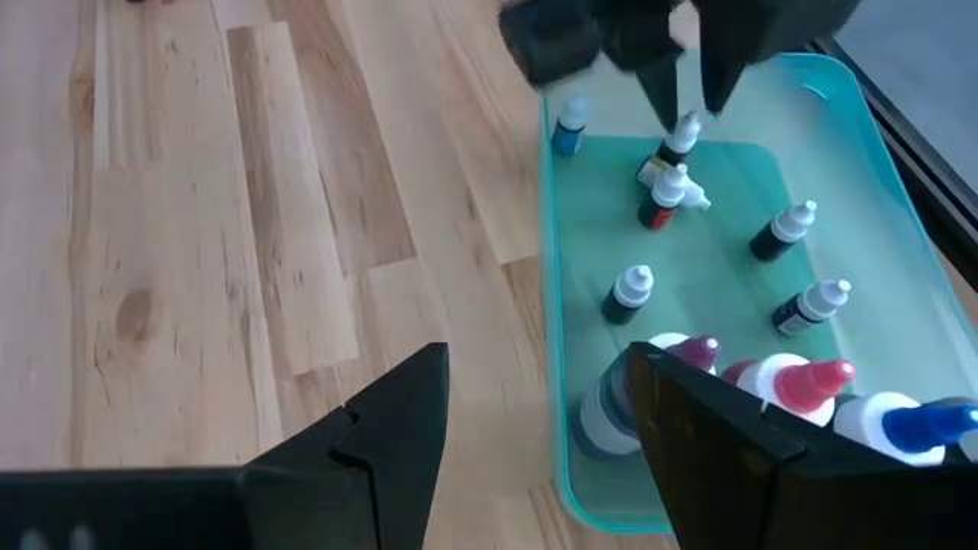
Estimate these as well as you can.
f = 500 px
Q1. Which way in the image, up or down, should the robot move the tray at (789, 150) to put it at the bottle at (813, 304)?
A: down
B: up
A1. A: down

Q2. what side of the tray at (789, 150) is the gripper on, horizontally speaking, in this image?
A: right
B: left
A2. B: left

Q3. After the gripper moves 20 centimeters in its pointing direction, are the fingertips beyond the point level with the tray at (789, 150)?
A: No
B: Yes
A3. A: No

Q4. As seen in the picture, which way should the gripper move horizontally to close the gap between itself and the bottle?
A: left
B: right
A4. B: right

